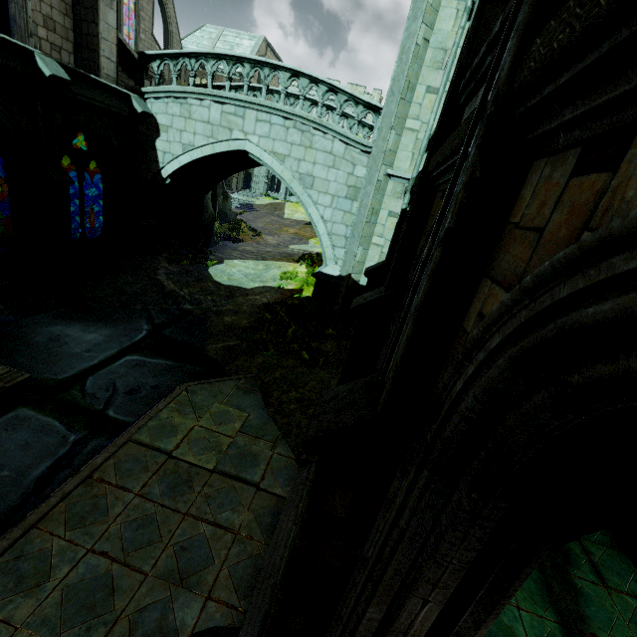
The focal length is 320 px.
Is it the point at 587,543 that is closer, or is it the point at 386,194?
the point at 587,543

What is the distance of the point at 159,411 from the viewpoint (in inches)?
246

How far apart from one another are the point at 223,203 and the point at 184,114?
13841mm

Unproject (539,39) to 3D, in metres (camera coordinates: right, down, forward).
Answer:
(0.87, -1.10, 1.25)

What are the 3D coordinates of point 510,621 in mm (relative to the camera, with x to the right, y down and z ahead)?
(2470, 3907, 4105)

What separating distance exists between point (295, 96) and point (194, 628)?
53.1 feet

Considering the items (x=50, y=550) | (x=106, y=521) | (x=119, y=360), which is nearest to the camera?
(x=50, y=550)

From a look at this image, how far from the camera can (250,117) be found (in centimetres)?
1105

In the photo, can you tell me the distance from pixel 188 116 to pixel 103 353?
887 centimetres

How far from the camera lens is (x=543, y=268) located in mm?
1168

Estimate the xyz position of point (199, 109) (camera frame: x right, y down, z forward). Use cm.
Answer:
(-422, -740, 1130)

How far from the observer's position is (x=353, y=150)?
35.2 feet

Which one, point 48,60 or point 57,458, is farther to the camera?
point 48,60

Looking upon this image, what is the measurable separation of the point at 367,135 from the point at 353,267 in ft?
20.5

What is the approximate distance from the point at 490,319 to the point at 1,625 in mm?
5311

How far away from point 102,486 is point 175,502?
1.10 metres

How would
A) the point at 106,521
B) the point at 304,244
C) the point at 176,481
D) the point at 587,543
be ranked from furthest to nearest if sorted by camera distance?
the point at 304,244, the point at 587,543, the point at 176,481, the point at 106,521

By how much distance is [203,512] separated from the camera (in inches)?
184

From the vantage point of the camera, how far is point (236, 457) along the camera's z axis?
18.5ft

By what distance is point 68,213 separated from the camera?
9.73 meters

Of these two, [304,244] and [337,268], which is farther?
[304,244]

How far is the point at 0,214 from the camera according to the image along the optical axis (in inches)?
583

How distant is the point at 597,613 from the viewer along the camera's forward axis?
4477 millimetres
